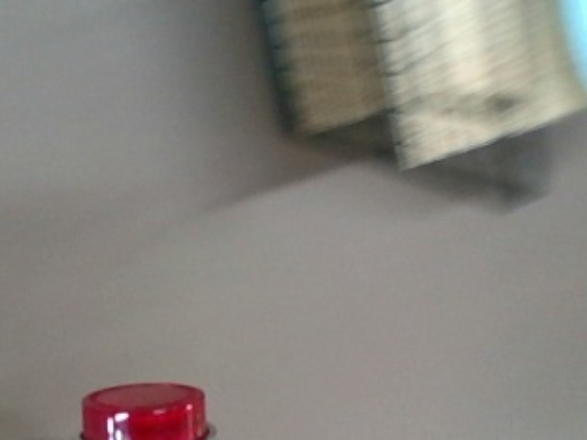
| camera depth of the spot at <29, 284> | 430 millimetres. |
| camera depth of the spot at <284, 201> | 468 millimetres. |
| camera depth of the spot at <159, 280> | 454 millimetres. |
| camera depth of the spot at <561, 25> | 310 millimetres. |
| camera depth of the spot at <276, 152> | 460 millimetres. |
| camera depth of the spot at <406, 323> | 511 millimetres. |
